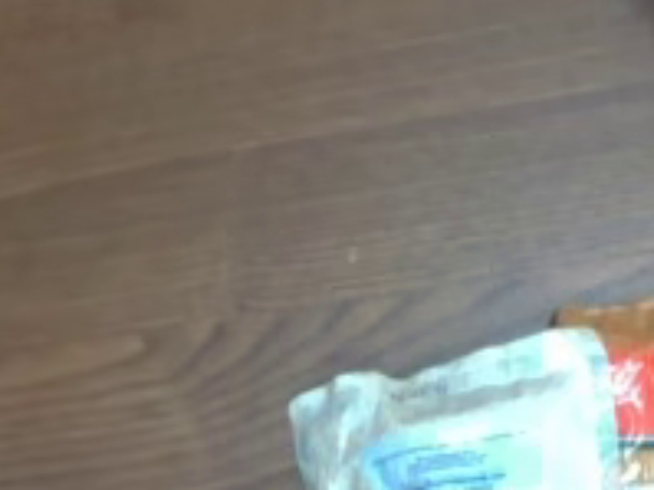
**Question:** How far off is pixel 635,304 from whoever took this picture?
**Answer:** Approximately 0.506 m

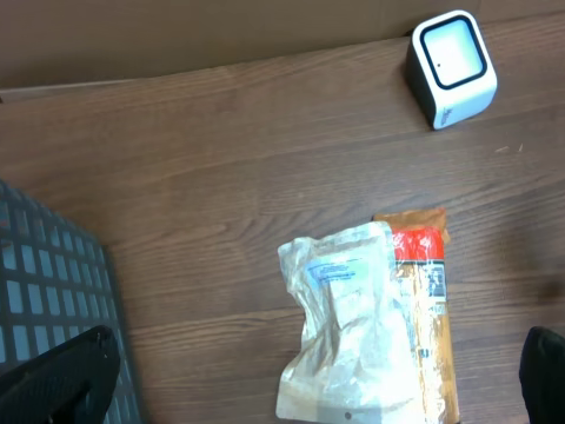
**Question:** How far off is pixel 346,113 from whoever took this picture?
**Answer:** Approximately 0.556 m

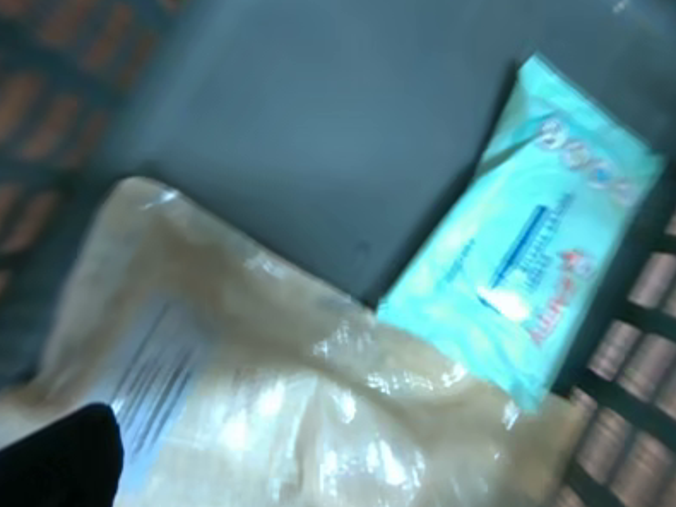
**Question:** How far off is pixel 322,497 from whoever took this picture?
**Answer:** Approximately 0.229 m

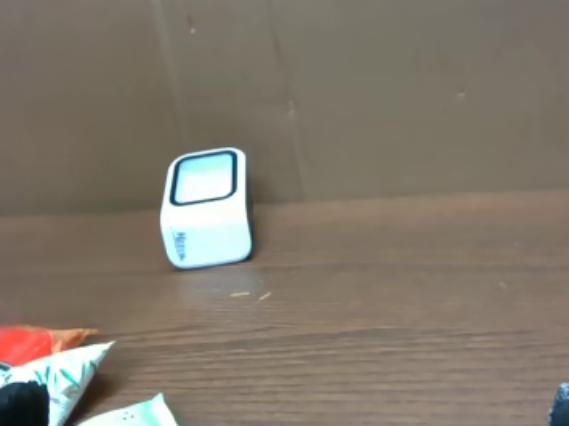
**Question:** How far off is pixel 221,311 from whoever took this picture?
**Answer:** Approximately 0.465 m

